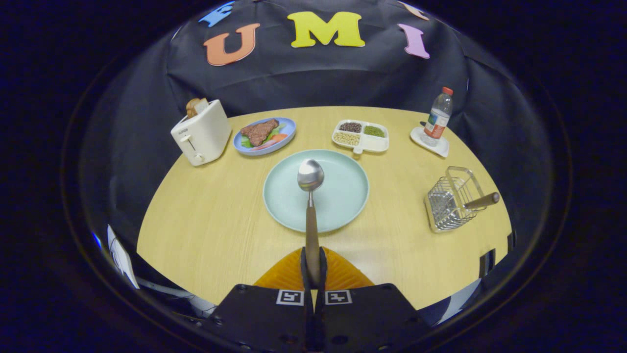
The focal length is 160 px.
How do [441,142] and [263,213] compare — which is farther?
[441,142]

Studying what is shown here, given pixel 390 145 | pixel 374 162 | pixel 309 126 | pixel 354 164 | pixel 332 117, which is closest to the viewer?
pixel 354 164

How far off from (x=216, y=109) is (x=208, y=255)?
44.1 centimetres

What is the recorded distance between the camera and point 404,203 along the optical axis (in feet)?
0.905

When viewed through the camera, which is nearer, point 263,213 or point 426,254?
point 426,254

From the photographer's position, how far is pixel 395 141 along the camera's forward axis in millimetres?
419

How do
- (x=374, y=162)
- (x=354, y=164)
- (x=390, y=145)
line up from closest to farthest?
(x=354, y=164)
(x=374, y=162)
(x=390, y=145)

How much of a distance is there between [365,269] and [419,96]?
3.088ft

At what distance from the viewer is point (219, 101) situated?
368 millimetres

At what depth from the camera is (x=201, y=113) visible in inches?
11.23

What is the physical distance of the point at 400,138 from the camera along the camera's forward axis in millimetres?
431

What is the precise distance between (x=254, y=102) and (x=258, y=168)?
525mm

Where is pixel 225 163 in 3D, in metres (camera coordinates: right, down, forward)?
(-0.264, -0.054, 0.395)

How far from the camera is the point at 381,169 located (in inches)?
13.58

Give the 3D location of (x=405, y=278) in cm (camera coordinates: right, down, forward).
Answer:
(13.8, 17.8, 17.1)

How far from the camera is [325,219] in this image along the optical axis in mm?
262

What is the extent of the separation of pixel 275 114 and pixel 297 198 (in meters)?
0.492

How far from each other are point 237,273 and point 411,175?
1.390 feet

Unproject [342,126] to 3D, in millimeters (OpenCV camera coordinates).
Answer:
(78, -195, 470)

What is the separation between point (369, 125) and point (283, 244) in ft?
1.498

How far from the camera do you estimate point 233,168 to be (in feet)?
1.239

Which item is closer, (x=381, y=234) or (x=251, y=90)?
(x=381, y=234)

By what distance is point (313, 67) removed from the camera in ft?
1.758
